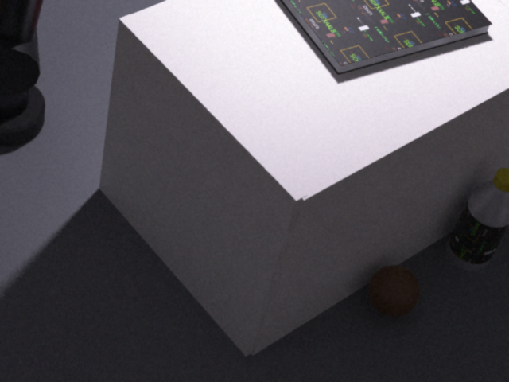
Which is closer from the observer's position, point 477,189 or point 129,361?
point 129,361

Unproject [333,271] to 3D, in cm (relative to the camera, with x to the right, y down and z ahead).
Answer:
(9.7, 9.9, 141.3)

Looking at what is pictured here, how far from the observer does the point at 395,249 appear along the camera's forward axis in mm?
1512

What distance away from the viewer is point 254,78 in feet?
4.285

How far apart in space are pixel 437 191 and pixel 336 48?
246 mm

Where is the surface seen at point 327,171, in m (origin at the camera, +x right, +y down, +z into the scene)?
(0.078, -0.021, 1.234)

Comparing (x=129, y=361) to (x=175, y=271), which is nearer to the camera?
(x=129, y=361)

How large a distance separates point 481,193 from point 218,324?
0.383 metres

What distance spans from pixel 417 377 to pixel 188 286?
311 millimetres

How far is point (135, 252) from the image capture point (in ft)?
4.920

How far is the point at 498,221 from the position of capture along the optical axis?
150.0 centimetres

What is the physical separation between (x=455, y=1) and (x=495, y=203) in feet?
0.867

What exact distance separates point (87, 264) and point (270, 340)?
254 millimetres

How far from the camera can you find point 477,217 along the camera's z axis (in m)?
1.509

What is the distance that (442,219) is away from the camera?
5.102 feet

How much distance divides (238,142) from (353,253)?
0.258m

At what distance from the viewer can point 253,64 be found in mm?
1321

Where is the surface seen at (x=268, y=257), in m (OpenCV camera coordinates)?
(0.016, 0.074, 1.289)

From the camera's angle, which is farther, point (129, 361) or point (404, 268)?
point (404, 268)

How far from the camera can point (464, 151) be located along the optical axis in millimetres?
1427

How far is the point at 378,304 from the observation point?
147.3 cm
